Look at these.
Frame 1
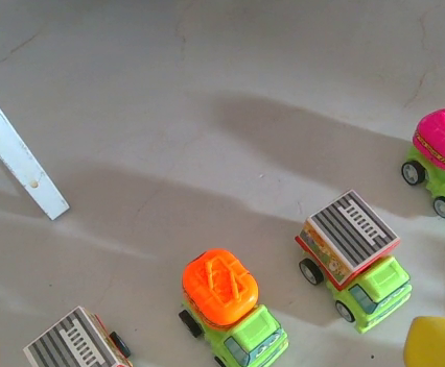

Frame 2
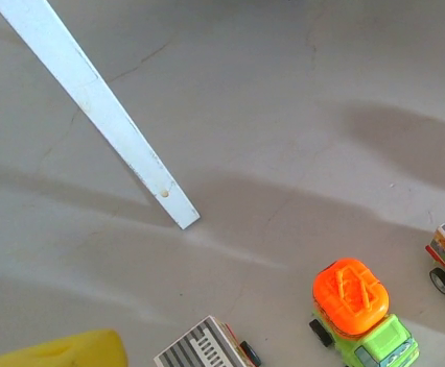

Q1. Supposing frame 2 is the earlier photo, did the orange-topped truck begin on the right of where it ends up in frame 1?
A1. yes

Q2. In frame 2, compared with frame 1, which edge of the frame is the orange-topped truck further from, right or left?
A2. left

